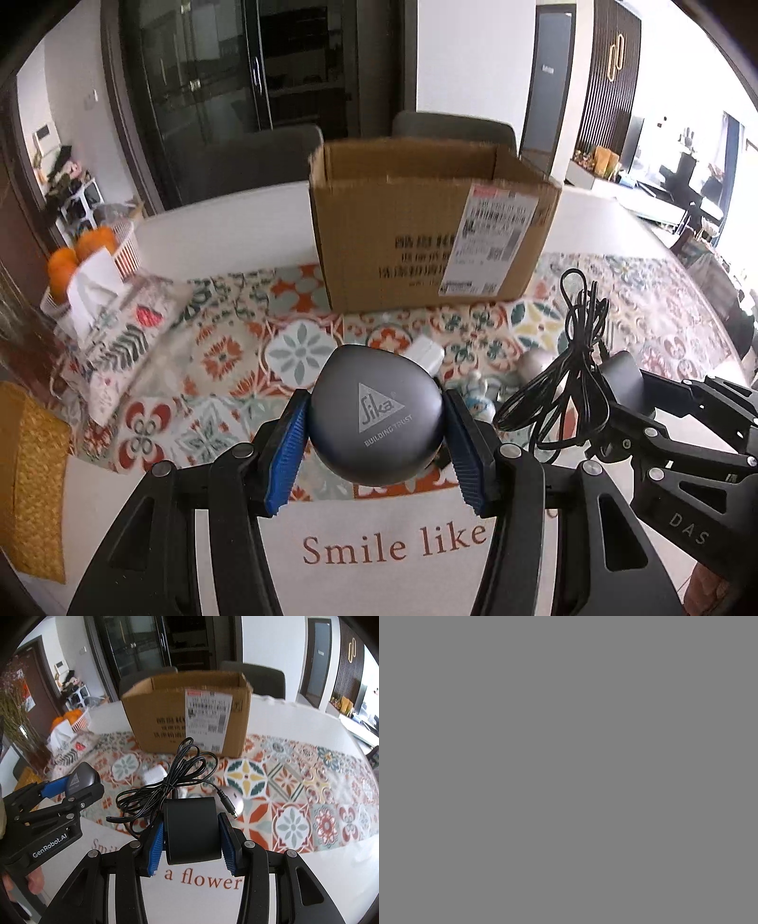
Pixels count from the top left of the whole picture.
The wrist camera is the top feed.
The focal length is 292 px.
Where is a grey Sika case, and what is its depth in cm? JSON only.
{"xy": [377, 417], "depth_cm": 9.9}
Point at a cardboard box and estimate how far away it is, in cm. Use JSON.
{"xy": [426, 237], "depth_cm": 24.4}
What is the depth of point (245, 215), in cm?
49.6
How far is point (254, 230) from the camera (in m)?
0.46
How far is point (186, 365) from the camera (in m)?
0.29
